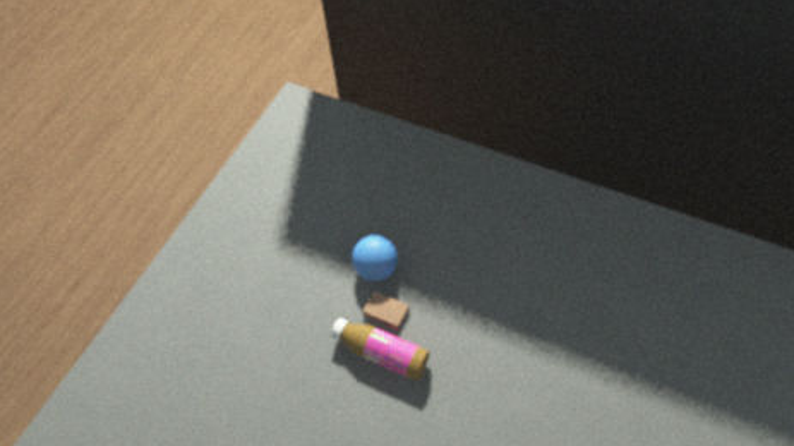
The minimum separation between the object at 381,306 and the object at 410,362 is 0.9 inches.
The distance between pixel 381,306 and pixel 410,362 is 4.5 inches.
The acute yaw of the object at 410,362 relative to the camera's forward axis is 59 deg.
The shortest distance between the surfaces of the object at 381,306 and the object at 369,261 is 0.6 inches.
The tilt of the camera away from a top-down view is 35 deg.
